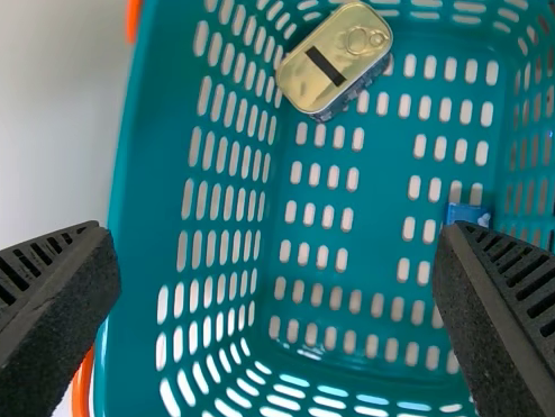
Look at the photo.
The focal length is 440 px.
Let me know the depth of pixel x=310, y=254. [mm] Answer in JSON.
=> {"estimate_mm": 412}
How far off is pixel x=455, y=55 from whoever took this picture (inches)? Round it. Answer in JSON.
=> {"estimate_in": 15}
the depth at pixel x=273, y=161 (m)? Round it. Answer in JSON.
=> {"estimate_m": 0.40}
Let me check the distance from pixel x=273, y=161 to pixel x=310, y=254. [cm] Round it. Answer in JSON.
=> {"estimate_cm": 9}
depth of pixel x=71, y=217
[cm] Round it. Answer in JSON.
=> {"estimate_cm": 33}
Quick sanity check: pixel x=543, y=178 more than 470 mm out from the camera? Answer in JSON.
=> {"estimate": false}
